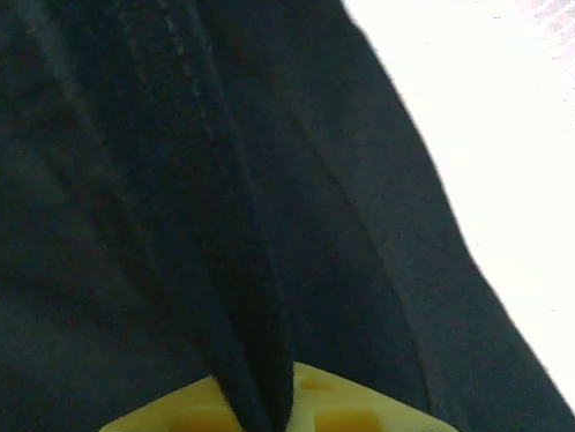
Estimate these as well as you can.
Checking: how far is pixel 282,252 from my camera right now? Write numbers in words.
Twenty centimetres
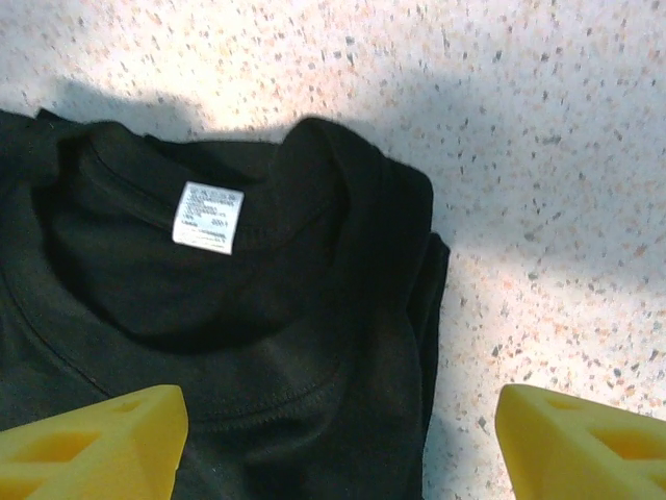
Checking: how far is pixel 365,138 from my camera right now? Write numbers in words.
Twenty centimetres
